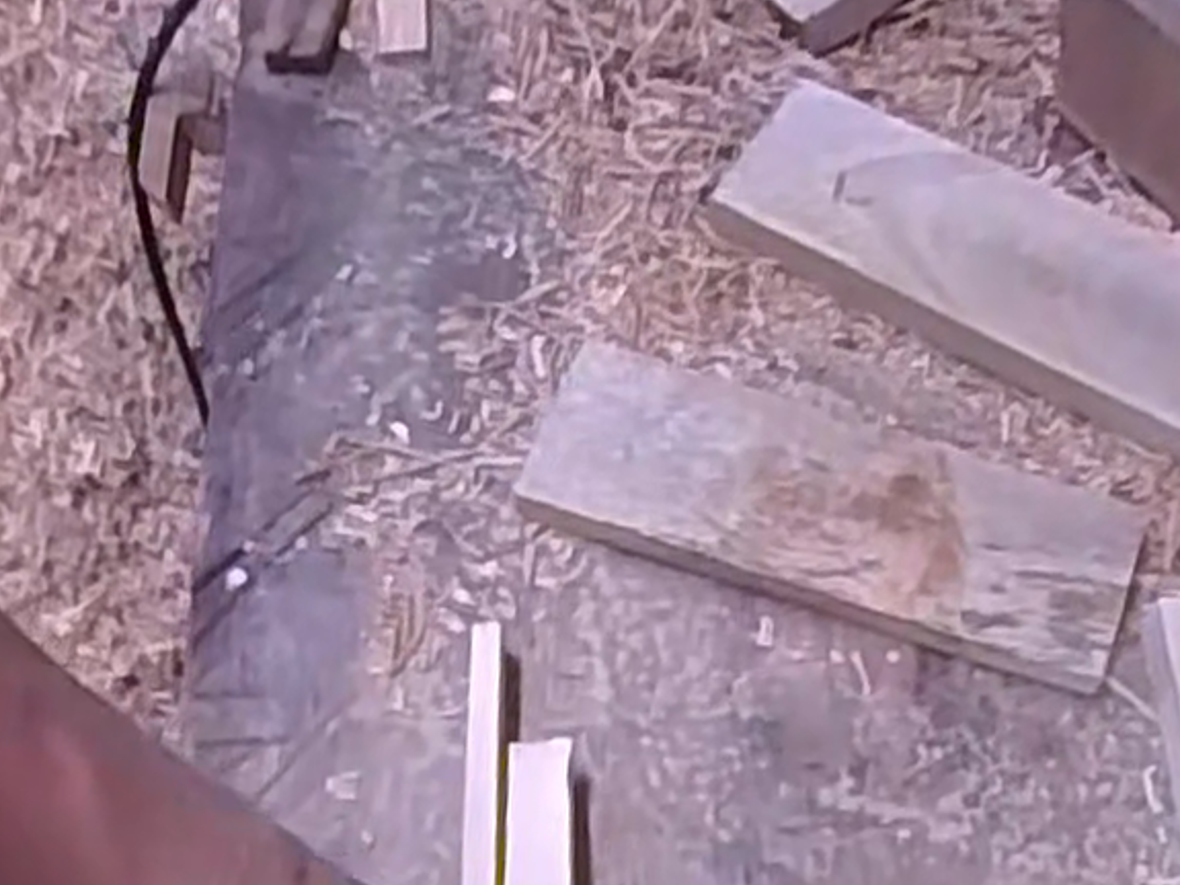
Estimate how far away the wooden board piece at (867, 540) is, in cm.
50.2
